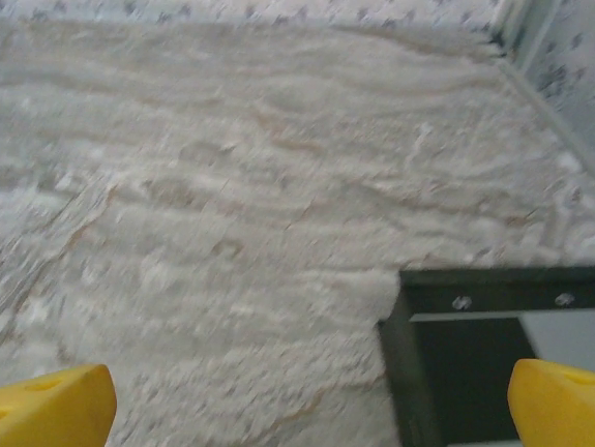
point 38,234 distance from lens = 20.3cm
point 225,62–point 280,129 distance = 10.0cm
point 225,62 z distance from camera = 32.8cm
